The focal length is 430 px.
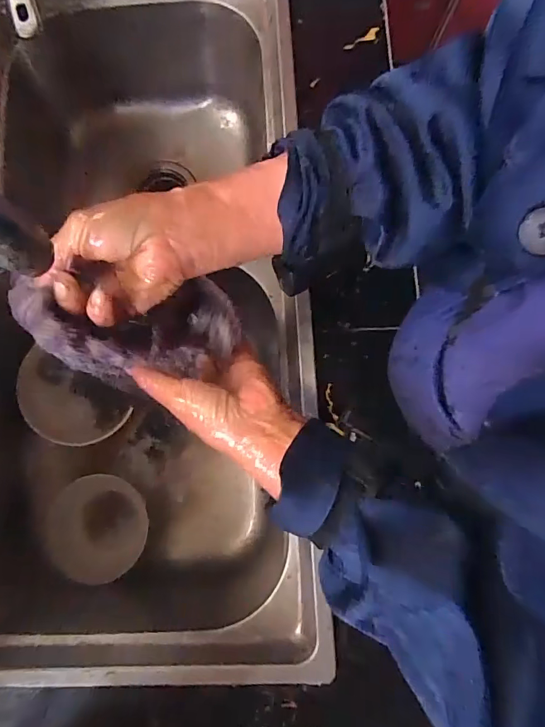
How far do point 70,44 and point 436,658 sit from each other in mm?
765

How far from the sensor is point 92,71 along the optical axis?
60.8 centimetres

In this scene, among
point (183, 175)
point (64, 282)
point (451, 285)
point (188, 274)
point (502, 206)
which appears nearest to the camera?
point (502, 206)

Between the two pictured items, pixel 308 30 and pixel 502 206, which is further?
pixel 308 30

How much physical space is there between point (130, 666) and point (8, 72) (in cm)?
69.5

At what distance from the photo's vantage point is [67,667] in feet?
1.173

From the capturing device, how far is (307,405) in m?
0.410

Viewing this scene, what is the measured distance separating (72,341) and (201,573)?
35.5 cm

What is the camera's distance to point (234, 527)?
568 millimetres

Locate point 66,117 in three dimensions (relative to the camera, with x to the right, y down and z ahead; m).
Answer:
(-0.302, -0.357, 0.594)

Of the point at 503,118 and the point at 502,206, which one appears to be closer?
the point at 502,206

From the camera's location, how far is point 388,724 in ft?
1.243

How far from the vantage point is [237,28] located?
1.781ft

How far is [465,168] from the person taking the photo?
26.5 cm

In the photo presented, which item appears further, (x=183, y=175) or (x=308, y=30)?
(x=183, y=175)

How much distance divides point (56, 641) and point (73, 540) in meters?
0.147

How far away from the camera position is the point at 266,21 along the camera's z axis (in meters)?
0.526

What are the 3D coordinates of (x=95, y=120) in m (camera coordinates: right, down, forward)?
(-0.269, -0.363, 0.617)

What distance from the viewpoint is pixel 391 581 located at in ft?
0.769

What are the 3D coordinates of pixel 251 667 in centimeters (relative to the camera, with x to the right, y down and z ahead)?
(-2.1, 26.0, 36.6)

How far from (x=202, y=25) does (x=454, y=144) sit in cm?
47.8

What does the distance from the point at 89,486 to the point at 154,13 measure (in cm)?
62.3

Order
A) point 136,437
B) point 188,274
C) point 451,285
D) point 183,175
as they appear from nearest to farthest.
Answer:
1. point 188,274
2. point 451,285
3. point 136,437
4. point 183,175
